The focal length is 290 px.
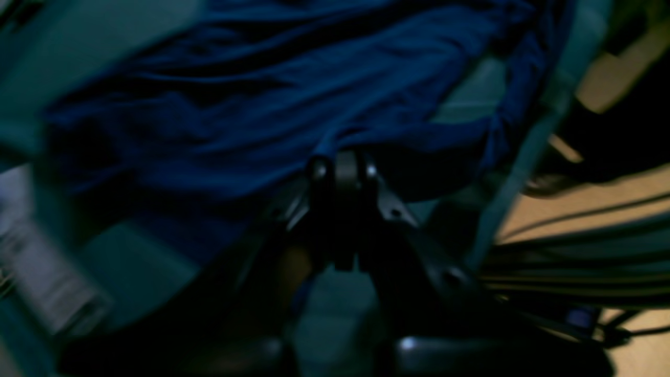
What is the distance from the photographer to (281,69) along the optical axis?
13.19 inches

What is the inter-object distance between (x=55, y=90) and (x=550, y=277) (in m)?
0.595

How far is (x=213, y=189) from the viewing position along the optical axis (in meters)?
0.293

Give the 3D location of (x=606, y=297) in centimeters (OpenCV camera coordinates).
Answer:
(25.3, 10.0, 26.6)

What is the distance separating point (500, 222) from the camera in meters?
0.297

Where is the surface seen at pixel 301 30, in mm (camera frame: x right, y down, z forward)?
(-47, -199, 349)

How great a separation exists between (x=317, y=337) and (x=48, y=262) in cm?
26.9

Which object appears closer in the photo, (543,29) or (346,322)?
(346,322)

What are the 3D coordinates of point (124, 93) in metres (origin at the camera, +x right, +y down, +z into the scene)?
(-0.243, -0.111, 0.318)

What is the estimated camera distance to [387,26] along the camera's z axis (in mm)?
355

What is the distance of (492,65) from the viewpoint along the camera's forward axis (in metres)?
0.345

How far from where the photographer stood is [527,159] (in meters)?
0.305

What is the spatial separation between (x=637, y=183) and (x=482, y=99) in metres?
1.236

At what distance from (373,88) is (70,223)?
351 mm

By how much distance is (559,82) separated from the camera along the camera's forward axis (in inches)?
13.22

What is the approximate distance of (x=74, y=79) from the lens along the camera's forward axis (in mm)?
326

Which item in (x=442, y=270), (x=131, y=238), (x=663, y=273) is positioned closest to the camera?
(x=442, y=270)

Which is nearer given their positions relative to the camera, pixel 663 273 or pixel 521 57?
pixel 663 273

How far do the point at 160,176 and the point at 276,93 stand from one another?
0.152 m

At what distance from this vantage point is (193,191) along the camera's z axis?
0.958 feet

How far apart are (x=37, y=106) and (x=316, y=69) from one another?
31.9 cm

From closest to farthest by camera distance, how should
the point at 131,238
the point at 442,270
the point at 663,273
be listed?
the point at 442,270
the point at 663,273
the point at 131,238

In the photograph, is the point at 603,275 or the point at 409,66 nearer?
the point at 603,275
